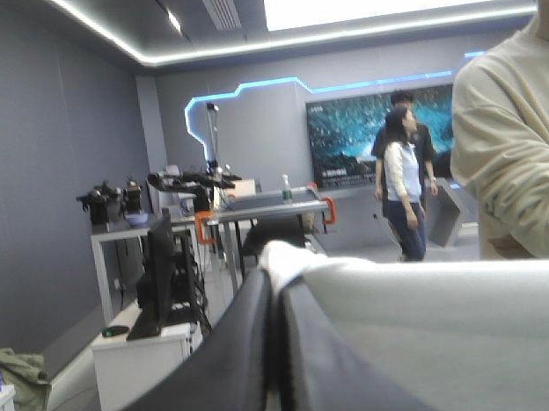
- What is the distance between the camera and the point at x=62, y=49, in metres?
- I'd estimate 3.46 meters.
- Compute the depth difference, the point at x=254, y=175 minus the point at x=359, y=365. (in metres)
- The point at x=254, y=175 is 4.94 meters farther back.
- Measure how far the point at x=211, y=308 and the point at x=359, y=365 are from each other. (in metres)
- ~3.14 meters
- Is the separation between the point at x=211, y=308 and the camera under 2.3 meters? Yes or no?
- no
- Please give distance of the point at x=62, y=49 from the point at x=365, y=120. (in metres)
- I'd say 3.04 meters.
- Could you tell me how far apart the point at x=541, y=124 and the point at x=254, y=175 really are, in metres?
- ~4.39 meters
